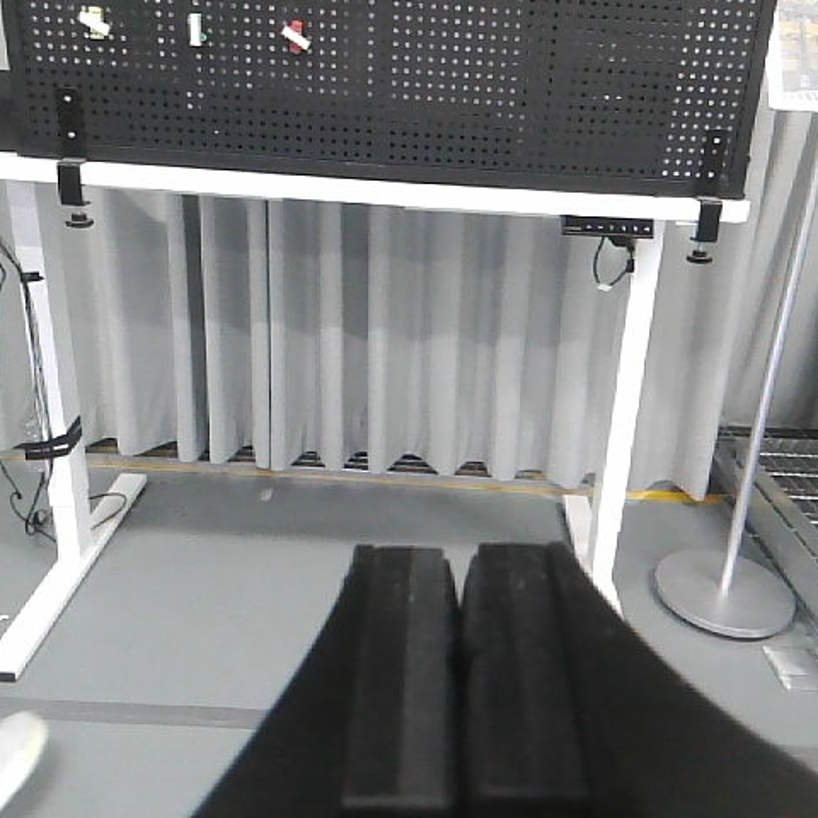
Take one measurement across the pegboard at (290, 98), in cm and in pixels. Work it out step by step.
Real size ≈ 97.6 cm
Opposite edges: (16, 98), (757, 98)
Size in the image = 757 - 16 = 741 px
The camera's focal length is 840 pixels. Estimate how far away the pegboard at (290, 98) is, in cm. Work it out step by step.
Distance from the camera = focal length * real size / size in the image = 840 * 97.6 / 741 = 110.6 cm
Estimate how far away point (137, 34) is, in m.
1.083
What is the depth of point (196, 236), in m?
1.878
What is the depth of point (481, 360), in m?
2.019
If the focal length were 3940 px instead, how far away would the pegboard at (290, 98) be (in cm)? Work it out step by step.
Distance from the camera = focal length * real size / size in the image = 3940 * 97.6 / 741 = 519.0 cm
